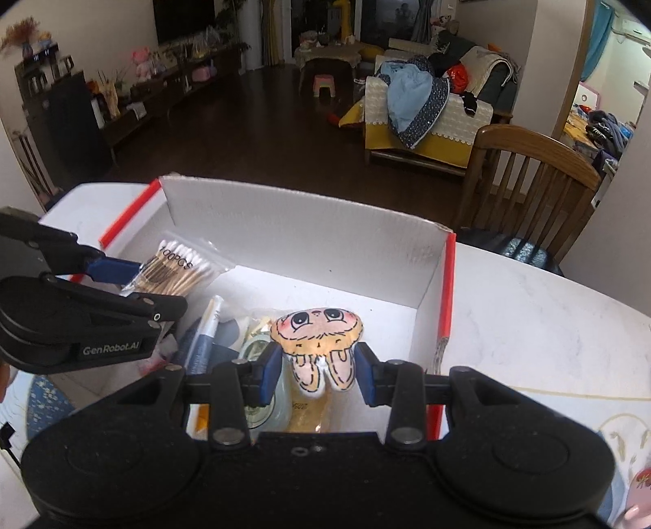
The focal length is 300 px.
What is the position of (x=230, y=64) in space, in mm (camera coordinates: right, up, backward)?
(-1167, 2819, -3136)

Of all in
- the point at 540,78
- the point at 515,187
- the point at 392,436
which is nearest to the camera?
the point at 392,436

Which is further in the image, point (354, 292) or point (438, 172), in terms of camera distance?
point (438, 172)

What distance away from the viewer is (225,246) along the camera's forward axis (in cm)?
31.3

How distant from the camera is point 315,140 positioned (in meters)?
2.04

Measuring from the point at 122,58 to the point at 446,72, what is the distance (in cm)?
279.6

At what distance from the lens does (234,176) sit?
175.1cm

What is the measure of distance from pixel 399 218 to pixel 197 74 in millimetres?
3705

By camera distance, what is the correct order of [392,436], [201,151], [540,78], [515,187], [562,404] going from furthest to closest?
[201,151] → [540,78] → [515,187] → [562,404] → [392,436]

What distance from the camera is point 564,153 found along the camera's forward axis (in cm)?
58.8

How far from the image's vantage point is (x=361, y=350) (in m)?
0.13

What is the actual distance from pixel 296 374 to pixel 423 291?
0.578 feet

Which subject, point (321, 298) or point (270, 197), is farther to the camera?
point (321, 298)

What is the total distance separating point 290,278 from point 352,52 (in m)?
3.30

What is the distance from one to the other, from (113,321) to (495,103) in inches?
73.71

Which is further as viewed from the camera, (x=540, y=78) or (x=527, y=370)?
(x=540, y=78)

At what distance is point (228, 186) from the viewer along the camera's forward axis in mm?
250

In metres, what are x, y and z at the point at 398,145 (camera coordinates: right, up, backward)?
(0.447, 0.756, -1.575)

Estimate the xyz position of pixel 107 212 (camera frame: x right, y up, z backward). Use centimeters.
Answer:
(-35.2, 11.0, -40.5)

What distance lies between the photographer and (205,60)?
2.71m

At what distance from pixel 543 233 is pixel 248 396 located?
1.05 m

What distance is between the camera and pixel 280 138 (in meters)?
2.06

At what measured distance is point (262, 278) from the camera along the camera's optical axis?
0.32 meters
